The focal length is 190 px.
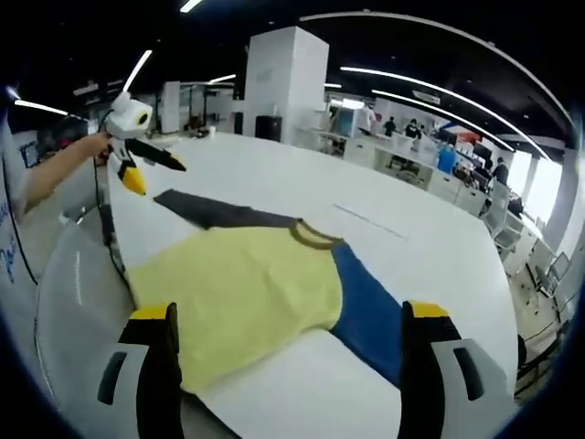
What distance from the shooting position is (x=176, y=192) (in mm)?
576

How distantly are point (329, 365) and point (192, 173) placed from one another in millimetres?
811

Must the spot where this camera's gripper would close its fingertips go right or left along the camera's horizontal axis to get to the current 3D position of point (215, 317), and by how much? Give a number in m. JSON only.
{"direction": "left", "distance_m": 0.121}

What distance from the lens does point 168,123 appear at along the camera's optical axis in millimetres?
5539

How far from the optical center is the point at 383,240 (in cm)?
46.4

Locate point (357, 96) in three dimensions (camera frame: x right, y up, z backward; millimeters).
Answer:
(2451, 4427, -5552)

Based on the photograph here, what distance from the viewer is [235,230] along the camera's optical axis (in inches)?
17.27

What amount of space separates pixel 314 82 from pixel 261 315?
3533 mm

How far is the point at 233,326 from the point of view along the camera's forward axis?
24.0cm

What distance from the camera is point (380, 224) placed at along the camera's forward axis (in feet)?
1.724

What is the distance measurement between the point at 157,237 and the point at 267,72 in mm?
3218

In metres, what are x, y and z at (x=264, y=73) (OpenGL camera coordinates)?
(-0.403, 2.425, -2.500)

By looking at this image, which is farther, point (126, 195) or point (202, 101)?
point (202, 101)

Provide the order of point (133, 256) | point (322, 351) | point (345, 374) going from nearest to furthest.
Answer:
1. point (345, 374)
2. point (322, 351)
3. point (133, 256)

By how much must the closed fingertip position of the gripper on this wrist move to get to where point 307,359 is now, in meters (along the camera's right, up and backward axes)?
(0.014, -0.133, -0.084)

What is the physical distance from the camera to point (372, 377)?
0.599ft

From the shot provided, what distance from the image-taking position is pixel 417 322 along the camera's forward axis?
71mm

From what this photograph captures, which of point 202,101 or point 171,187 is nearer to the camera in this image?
point 171,187

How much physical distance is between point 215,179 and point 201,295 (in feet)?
1.697

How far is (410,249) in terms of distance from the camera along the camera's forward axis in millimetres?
437

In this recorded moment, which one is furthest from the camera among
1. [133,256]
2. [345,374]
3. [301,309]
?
[133,256]

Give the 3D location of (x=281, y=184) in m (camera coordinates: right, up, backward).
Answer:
(-0.026, 0.133, -0.697)

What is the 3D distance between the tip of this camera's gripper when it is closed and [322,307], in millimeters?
180

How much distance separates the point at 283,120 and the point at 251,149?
195.3 cm

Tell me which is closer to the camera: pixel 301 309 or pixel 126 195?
pixel 301 309

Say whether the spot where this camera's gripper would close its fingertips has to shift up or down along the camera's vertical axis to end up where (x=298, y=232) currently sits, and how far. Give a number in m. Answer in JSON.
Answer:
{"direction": "up", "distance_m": 0.027}

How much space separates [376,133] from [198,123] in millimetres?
6347
